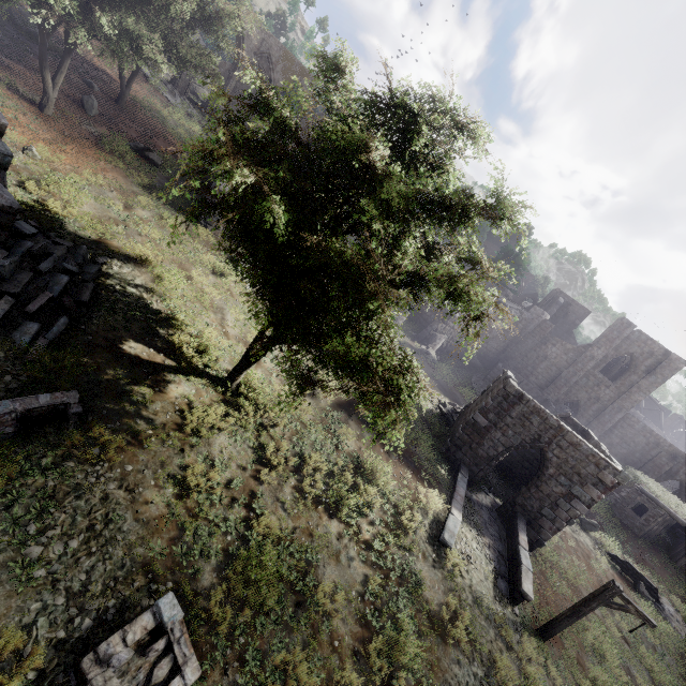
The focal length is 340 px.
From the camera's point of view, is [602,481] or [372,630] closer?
[372,630]

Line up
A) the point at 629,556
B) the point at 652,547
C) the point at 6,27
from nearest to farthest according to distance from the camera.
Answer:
the point at 6,27, the point at 629,556, the point at 652,547

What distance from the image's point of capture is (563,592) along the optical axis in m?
15.7

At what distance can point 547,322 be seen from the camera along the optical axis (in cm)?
3294

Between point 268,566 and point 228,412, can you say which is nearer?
point 268,566

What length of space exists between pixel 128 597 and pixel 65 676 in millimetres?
1122

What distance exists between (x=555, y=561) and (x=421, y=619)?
12.0m

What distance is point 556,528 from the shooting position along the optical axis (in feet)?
51.0

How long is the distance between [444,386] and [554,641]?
15.7 meters

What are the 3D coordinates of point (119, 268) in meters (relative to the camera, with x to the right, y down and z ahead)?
(-7.78, -2.59, 11.95)

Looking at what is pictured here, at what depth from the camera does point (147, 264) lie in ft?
42.6

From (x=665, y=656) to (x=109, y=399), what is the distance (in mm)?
26862

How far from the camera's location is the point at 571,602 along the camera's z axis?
1562 cm

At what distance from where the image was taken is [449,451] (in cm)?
1725

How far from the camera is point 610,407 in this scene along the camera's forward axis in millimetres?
31203

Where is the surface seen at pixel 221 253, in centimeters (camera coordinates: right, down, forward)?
(-634, -466, 1788)

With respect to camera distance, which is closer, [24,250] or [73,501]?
[73,501]

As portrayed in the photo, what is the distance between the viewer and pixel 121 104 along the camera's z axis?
21.3 metres

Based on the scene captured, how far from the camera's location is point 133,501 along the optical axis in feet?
23.4

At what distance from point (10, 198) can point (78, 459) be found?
20.7 feet

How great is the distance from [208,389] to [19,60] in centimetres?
2002

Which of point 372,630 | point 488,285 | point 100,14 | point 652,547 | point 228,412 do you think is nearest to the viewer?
point 372,630

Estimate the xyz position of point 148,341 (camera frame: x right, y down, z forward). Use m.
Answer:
(-5.90, -0.05, 10.40)
